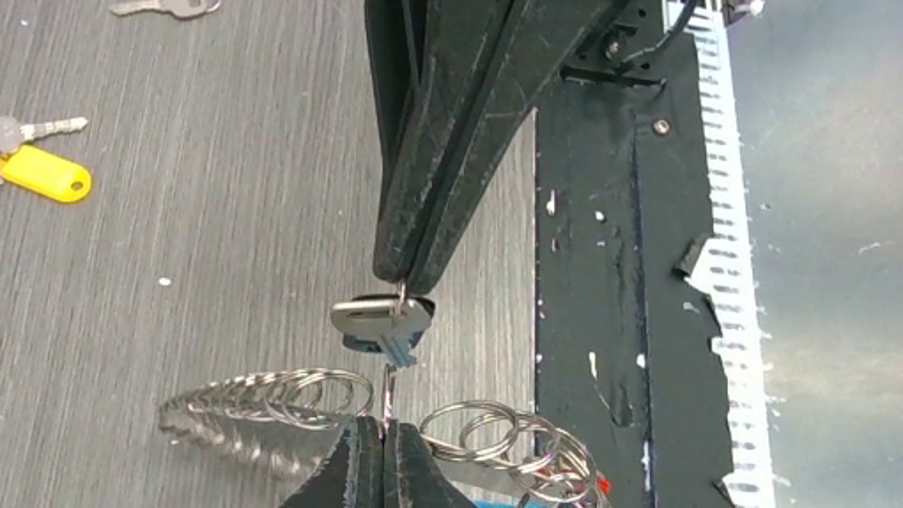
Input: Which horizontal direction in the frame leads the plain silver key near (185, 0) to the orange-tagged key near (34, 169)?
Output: left
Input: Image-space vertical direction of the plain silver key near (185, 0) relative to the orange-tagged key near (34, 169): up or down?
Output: up
